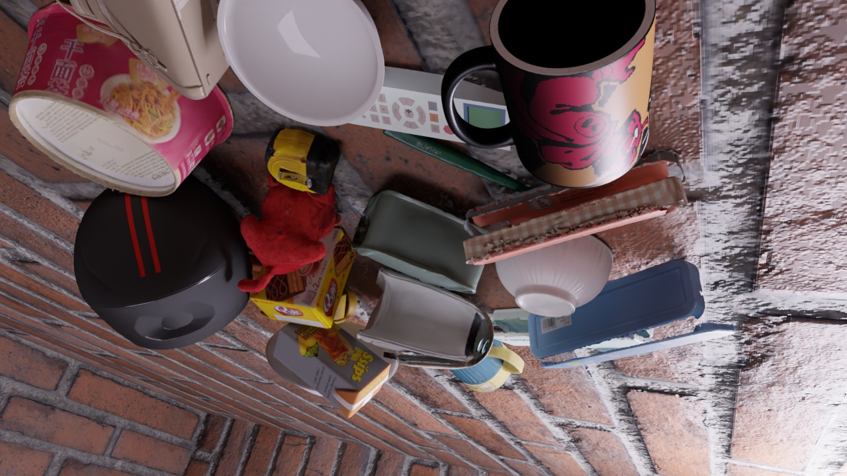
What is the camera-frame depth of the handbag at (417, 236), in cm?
59.8
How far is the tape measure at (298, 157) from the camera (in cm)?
55.2
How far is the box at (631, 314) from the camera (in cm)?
63.5
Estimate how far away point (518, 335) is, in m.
0.722
